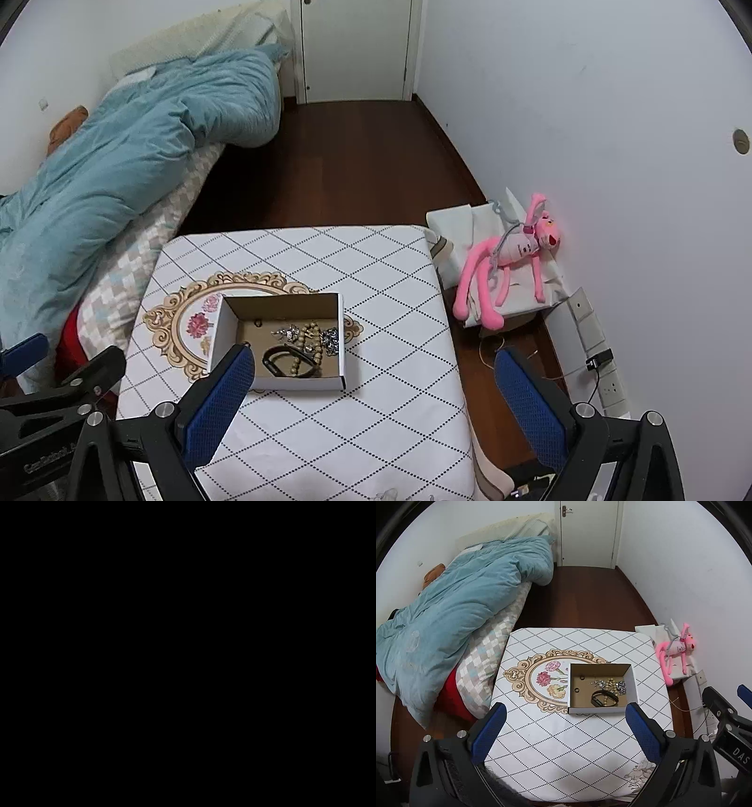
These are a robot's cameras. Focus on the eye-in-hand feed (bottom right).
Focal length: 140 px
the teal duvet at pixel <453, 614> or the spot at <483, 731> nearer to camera spot at <483, 731>
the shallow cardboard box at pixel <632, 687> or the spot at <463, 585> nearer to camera shallow cardboard box at pixel <632, 687>
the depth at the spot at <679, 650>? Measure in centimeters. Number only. 70.2
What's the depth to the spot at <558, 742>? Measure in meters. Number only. 0.330
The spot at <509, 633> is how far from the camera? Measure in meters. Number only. 0.566
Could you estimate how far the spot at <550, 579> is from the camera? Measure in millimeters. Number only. 1060
